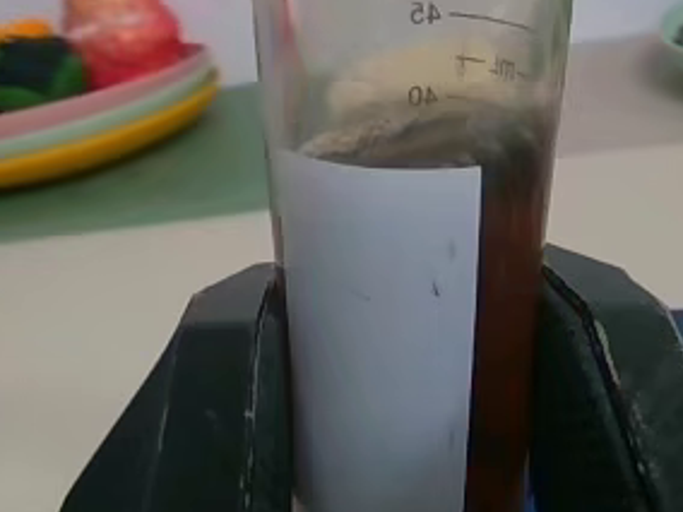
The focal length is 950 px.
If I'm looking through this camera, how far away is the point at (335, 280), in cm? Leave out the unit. 8
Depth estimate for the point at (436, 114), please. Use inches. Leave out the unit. 3
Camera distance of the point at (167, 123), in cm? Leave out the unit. 51
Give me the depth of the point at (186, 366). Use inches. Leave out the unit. 3
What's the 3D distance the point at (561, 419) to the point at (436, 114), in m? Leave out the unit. 0.03
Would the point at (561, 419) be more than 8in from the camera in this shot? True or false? False.
